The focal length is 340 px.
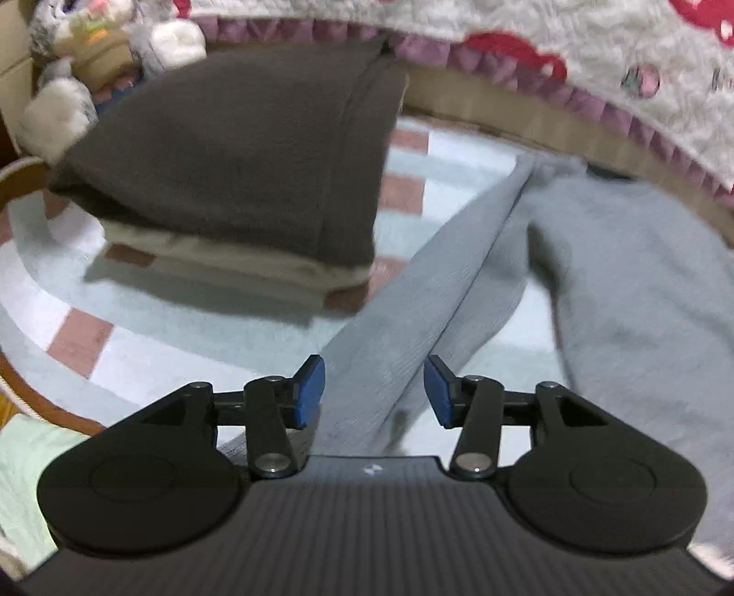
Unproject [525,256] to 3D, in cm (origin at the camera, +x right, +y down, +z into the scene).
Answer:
(15.8, -3.0, 32.5)

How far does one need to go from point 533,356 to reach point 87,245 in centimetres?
45.0

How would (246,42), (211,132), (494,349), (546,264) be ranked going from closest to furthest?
(211,132)
(494,349)
(546,264)
(246,42)

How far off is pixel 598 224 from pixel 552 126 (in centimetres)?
22.4

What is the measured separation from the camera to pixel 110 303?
23.9 cm

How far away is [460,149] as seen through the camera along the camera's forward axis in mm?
461

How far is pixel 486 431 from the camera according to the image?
2.81 inches

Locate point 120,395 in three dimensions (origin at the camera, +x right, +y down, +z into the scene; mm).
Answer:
(-185, 82, 195)

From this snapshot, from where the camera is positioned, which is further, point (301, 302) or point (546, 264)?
point (546, 264)

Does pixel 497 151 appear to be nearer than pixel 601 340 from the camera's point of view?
No

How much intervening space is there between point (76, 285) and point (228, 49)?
44.3cm

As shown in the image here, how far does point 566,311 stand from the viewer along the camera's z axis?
0.288 metres

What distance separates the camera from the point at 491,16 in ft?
1.181

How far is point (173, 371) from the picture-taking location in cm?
21.4

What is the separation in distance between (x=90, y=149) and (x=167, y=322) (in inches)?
6.05

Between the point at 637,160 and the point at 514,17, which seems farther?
the point at 637,160

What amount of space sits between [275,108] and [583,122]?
515 mm

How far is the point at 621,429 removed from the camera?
2.43 inches

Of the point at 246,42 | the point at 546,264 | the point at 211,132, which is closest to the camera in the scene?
the point at 211,132

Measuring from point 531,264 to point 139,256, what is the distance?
0.386m

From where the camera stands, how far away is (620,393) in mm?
236

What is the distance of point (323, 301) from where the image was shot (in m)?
0.266

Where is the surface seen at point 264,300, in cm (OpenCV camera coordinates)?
(-8.3, 1.2, 26.1)
